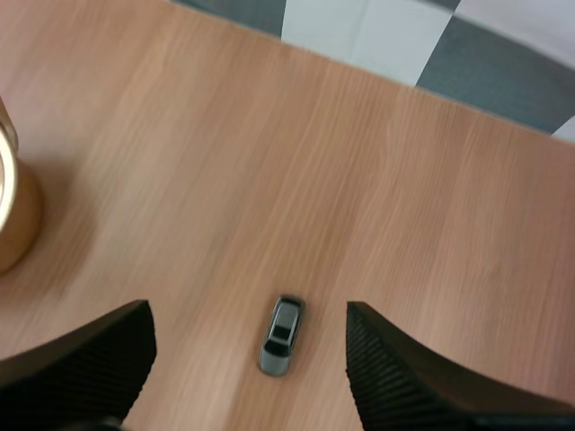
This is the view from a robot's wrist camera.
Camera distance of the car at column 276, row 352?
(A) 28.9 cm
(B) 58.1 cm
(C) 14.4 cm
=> A
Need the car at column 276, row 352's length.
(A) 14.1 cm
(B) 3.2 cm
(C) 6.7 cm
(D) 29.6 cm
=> C
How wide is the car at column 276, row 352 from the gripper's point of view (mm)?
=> 25 mm
